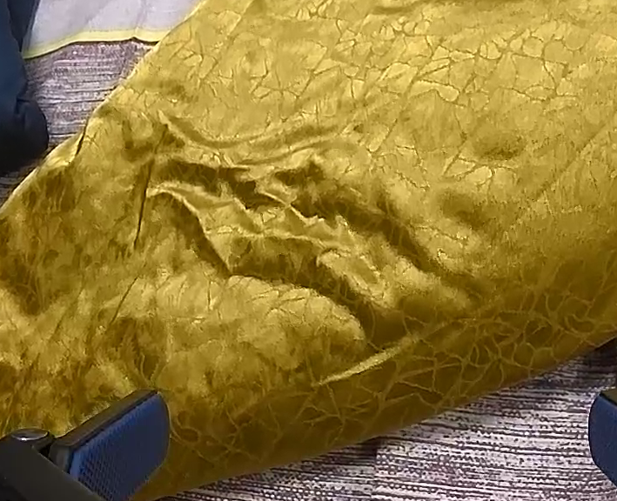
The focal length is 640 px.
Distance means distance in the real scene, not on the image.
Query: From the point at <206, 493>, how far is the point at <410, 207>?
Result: 18.0 cm.
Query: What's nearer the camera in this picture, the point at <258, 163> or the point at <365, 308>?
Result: The point at <365, 308>.
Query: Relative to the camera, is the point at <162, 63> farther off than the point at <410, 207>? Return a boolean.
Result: True
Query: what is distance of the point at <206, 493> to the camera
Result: 32.2 cm.
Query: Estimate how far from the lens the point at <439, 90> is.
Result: 28.6 cm.
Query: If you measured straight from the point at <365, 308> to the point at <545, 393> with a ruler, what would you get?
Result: 11.2 cm.
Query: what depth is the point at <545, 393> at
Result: 30.8 cm.
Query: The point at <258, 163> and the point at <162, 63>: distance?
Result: 10.9 cm.
